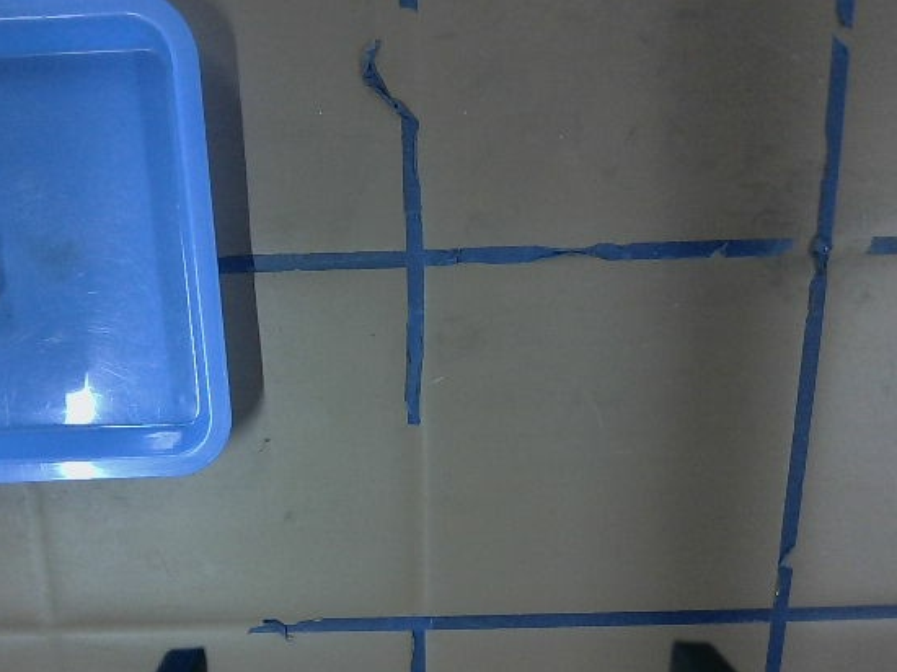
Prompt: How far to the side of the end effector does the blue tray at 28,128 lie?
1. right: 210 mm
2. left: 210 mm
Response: 2.

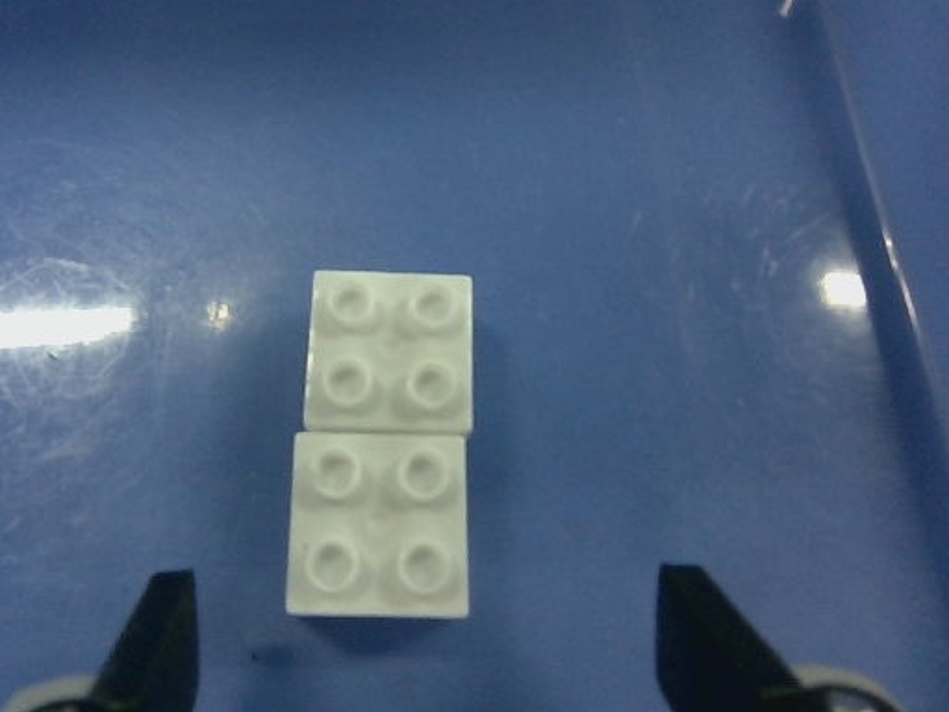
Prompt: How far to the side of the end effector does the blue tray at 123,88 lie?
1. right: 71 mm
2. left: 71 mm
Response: 2.

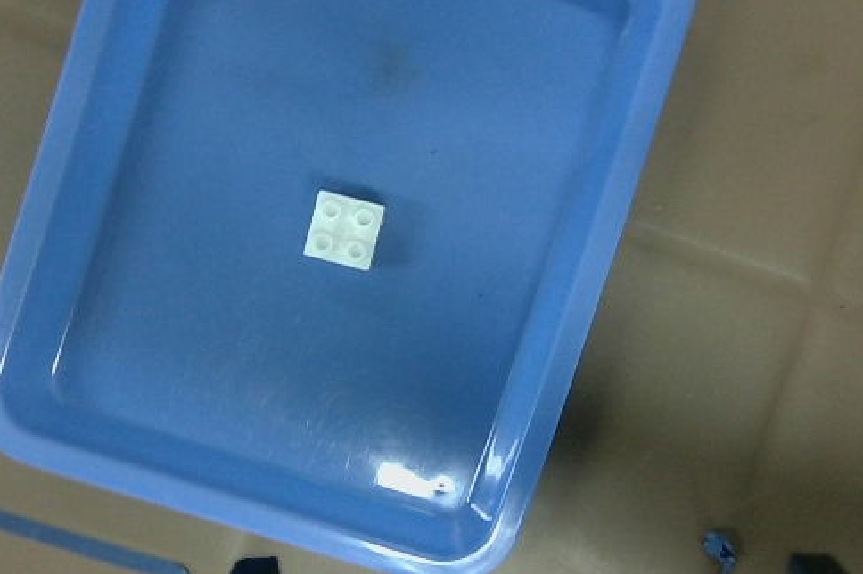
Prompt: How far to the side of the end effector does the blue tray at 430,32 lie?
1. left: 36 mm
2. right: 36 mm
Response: 1.

